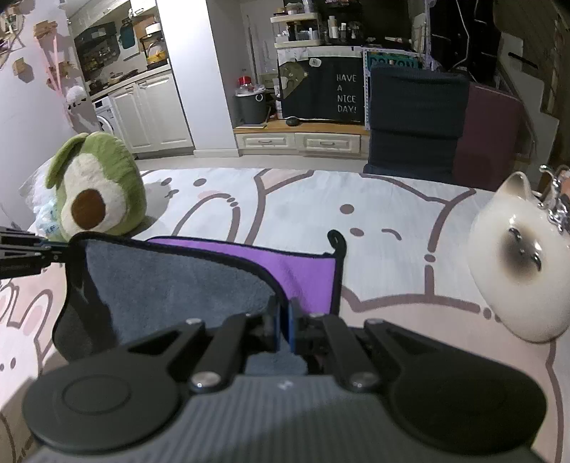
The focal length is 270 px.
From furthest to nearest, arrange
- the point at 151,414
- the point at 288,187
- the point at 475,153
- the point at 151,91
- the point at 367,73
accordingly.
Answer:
the point at 151,91 → the point at 367,73 → the point at 475,153 → the point at 288,187 → the point at 151,414

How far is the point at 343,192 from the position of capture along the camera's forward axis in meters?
0.386

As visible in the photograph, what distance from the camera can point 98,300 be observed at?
0.199 metres

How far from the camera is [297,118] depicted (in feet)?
6.265

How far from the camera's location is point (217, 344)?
72mm

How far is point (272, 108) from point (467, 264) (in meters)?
2.107

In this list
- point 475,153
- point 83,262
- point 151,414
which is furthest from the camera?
point 475,153

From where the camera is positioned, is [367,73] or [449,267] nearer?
[449,267]

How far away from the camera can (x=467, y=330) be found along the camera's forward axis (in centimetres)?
20.6

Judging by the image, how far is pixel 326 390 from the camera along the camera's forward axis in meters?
0.052

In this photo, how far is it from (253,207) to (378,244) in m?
0.182

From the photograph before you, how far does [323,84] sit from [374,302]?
1829 millimetres

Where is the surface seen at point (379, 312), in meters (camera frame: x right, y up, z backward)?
(0.093, -0.078, -0.240)

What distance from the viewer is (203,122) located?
6.738 feet

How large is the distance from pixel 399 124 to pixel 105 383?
41.22 inches

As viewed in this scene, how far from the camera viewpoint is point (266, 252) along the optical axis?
311 millimetres

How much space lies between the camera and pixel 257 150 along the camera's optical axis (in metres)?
2.134

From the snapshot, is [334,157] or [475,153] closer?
[475,153]

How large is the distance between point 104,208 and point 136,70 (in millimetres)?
2710

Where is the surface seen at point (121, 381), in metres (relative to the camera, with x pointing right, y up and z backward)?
(-0.040, -0.036, -0.047)

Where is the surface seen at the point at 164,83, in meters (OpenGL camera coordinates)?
(-1.032, 1.282, -1.857)

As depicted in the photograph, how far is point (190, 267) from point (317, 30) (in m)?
1.935

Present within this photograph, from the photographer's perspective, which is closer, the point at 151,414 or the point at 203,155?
the point at 151,414
